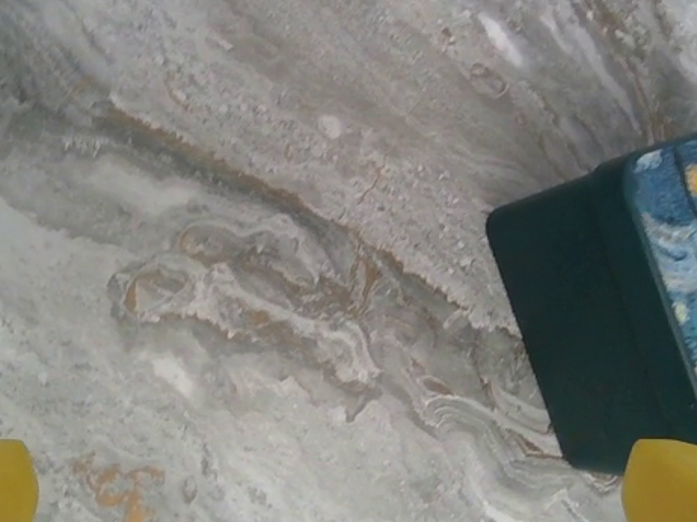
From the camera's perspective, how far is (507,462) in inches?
10.01

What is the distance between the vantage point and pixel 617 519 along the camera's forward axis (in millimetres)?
277

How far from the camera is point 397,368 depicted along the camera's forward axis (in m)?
0.238

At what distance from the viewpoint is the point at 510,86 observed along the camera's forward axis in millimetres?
295

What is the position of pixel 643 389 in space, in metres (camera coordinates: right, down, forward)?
(0.107, 0.047, 0.220)

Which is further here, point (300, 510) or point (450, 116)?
point (450, 116)

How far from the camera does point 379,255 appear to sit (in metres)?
0.243

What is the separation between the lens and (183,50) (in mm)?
219

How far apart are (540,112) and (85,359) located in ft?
0.788

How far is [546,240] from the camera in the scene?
9.50 inches

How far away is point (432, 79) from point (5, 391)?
213 millimetres

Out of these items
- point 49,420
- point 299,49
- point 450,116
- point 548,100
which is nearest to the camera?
point 49,420

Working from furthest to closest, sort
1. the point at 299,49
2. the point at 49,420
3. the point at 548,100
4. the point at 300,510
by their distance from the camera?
the point at 548,100 → the point at 299,49 → the point at 300,510 → the point at 49,420

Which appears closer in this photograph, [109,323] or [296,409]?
[109,323]

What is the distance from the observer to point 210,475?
0.648 feet

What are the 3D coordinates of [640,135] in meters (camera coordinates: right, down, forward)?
(0.163, -0.070, 0.335)

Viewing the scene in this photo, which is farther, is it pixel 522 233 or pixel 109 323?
pixel 522 233

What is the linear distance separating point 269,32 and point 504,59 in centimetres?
12.5

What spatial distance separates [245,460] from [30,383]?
7.4 cm

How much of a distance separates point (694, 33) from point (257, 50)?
30.0 cm

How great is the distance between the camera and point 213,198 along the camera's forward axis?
0.215 metres

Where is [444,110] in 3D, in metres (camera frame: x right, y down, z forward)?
(0.044, -0.069, 0.273)

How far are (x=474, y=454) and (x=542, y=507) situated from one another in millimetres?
42
